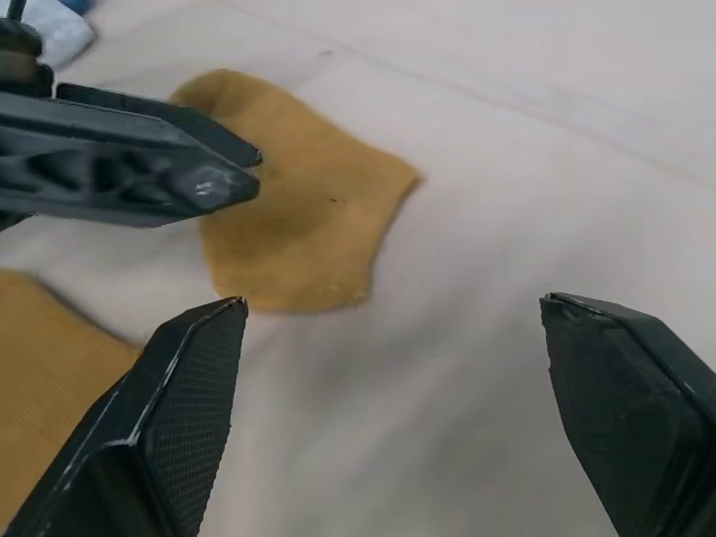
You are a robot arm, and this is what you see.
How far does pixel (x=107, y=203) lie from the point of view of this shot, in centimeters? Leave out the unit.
10.7
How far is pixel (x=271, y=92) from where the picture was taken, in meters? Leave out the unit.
0.230
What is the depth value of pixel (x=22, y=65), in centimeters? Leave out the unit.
10.8
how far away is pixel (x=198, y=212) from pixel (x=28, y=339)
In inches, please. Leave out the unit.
3.7
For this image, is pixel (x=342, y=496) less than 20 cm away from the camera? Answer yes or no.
yes
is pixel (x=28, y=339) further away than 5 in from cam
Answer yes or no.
yes
